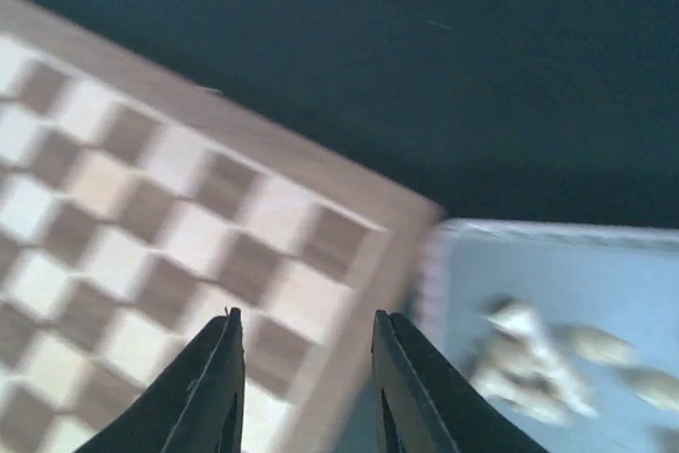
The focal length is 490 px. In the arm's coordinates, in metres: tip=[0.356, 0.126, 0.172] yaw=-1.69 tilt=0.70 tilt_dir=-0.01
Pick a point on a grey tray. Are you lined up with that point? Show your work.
Grey tray: pixel (624, 281)
Spot straight below the gripper: (334, 311)
Gap right in the image ≈ 0.140 m
Gap up in the image ≈ 0.013 m
Image right, in the arm's axes = (cos(yaw), sin(yaw)) = (cos(-1.69), sin(-1.69)) = (-0.119, -0.993)
Image up, in the arm's axes = (-sin(yaw), cos(yaw)) = (0.993, -0.119)
Move = gap right × image right + gap up × image up = 0.140 × (-0.119, -0.993) + 0.013 × (0.993, -0.119) = (-0.004, -0.141) m
New position = tip + move = (0.356, 0.126) + (-0.004, -0.141) = (0.352, -0.015) m
Length of the move = √((-0.004)² + (-0.141)²) = 0.141 m
Lined up (within 0.02 m)? 0.141 ≥ 0.02, so no
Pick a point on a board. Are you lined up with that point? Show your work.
Board: pixel (94, 204)
Spot straight below the gripper: (334, 311)
Gap right in the image ≈ -0.123 m
Gap up in the image ≈ 0.055 m
Image right, in the arm's axes = (cos(yaw), sin(yaw)) = (cos(-1.69), sin(-1.69)) = (-0.119, -0.993)
Image up, in the arm's axes = (-sin(yaw), cos(yaw)) = (0.993, -0.119)
Move = gap right × image right + gap up × image up = -0.123 × (-0.119, -0.993) + 0.055 × (0.993, -0.119) = (0.069, 0.116) m
New position = tip + move = (0.356, 0.126) + (0.069, 0.116) = (0.425, 0.242) m
Length of the move = √(0.069² + 0.116²) = 0.135 m
Lined up (within 0.02 m)? 0.135 ≥ 0.02, so no
